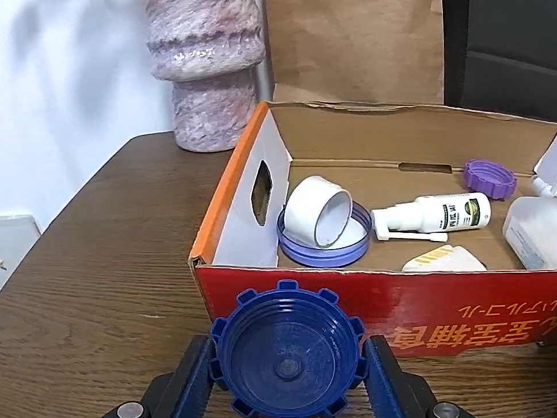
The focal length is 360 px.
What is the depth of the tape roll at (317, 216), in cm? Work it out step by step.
Actual span ≈ 4.3 cm
Opposite edges: (302, 242), (332, 183)
Span in the image = √((332 - 302)² + (242 - 183)²) = 66 px
Depth = focal length × actual span / span in the image = 360 × 4.3 / 66 = 23.5 cm
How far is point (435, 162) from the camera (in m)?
0.331
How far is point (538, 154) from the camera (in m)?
0.306
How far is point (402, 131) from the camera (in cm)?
31.5
